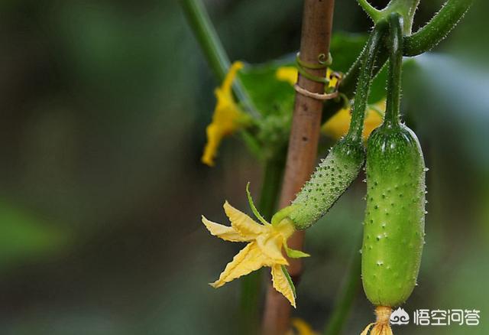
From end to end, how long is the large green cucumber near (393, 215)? 59 mm
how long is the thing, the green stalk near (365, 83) 41 mm
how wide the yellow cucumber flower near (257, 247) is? 40 mm
